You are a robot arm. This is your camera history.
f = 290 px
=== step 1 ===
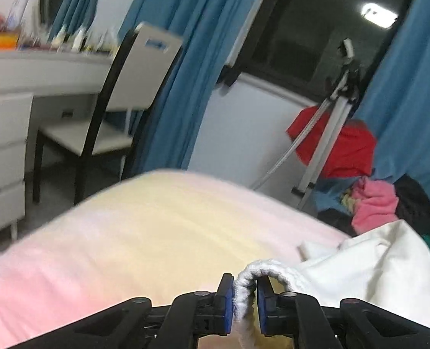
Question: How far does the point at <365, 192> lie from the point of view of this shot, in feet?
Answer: 4 feet

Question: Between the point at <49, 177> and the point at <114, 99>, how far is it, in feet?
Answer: 3 feet

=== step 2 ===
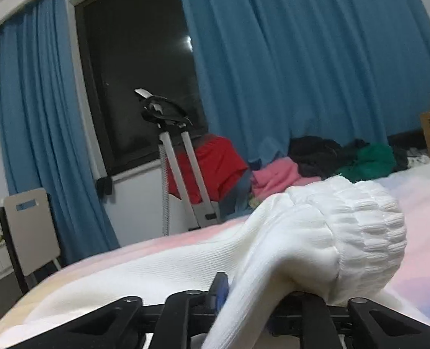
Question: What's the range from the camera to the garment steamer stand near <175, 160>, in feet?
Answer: 4 feet

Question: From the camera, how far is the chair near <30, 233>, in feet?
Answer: 4 feet

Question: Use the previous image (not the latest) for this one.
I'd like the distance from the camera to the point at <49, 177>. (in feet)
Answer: 6 feet

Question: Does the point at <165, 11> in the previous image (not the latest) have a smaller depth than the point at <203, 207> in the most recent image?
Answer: no

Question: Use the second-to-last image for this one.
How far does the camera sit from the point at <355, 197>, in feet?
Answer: 4 feet

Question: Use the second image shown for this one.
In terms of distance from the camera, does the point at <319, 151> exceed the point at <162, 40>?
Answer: no

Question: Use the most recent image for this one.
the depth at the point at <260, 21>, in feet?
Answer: 5 feet

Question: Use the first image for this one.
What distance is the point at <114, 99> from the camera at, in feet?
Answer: 4 feet

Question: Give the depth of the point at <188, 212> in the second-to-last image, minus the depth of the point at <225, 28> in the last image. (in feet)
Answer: -4 feet

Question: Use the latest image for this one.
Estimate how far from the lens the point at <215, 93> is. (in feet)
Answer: 5 feet

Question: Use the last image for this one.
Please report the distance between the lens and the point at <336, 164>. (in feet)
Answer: 4 feet

